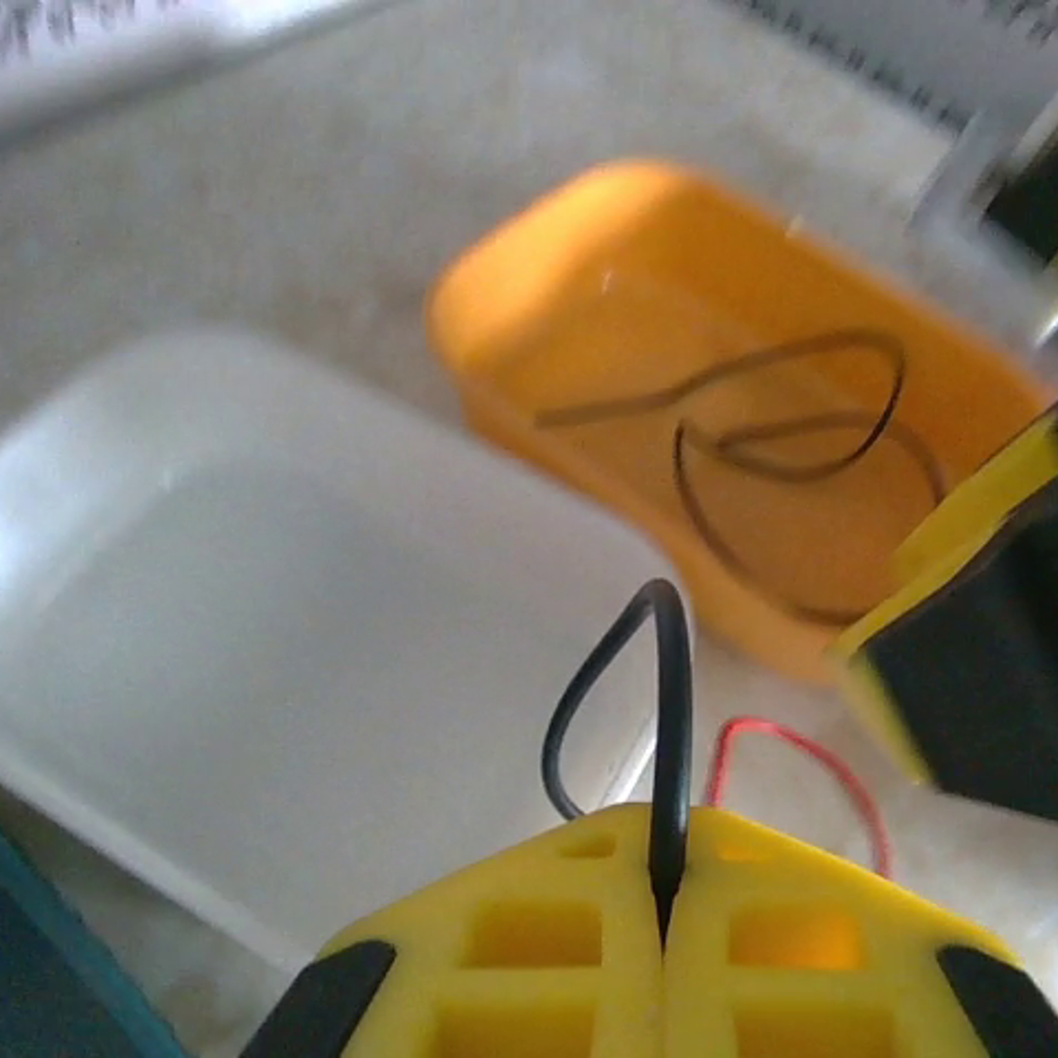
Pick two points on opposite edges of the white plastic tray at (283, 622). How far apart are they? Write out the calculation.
Actual size ≈ 17.2 cm
Opposite edges: (145, 877), (382, 402)
Apparent size = sqrt((382 - 145)^2 + (877 - 402)^2) = 531 px
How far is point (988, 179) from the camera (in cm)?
14.6
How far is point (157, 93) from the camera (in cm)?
49.3
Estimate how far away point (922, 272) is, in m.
0.474
